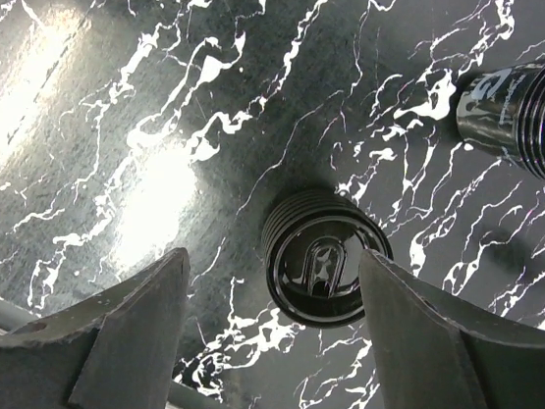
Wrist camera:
Relative to the camera, the point at (x=332, y=362) sits at a depth of 383 mm.
From the point at (x=411, y=173) to the point at (x=426, y=385) it is 277 mm.
Comparing the point at (x=143, y=141) and the point at (x=58, y=404), the smaller distance from the camera belongs to the point at (x=58, y=404).
The extra depth of the point at (x=436, y=190) over the point at (x=426, y=385) is 262 mm.
